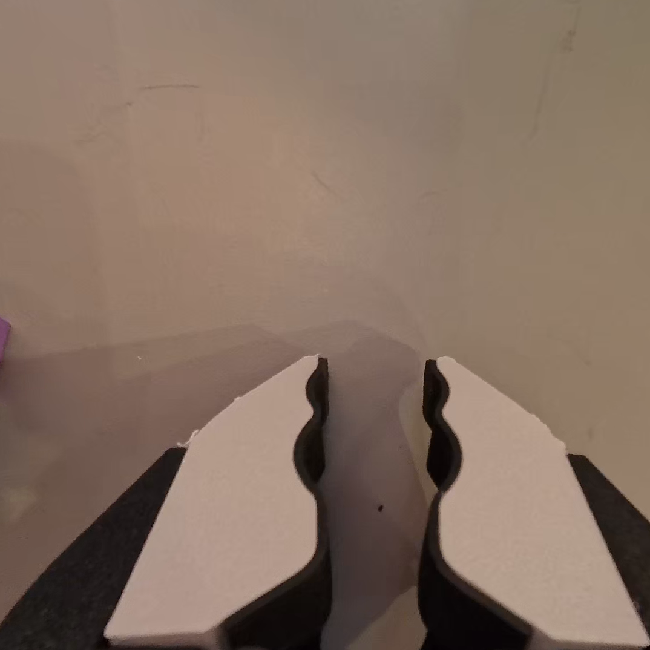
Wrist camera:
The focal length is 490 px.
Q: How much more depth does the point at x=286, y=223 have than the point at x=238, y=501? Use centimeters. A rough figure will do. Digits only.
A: 8
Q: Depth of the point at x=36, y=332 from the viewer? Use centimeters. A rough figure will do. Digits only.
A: 15
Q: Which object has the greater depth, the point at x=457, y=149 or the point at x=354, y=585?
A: point at x=457, y=149
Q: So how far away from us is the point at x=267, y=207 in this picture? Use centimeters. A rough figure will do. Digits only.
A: 16
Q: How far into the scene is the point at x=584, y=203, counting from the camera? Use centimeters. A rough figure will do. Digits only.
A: 17
